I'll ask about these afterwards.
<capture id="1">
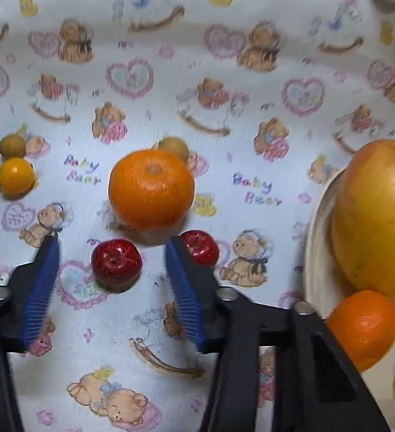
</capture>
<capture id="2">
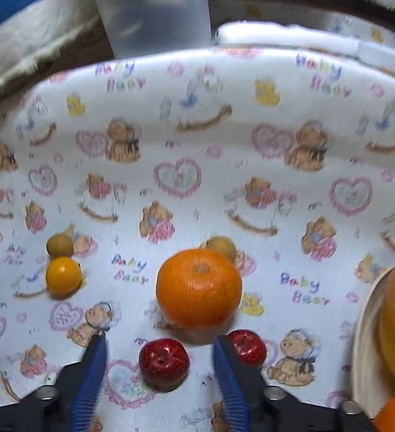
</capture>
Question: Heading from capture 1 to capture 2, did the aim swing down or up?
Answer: Up.

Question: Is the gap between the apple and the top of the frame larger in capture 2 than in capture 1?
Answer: Yes.

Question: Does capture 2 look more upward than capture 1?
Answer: Yes.

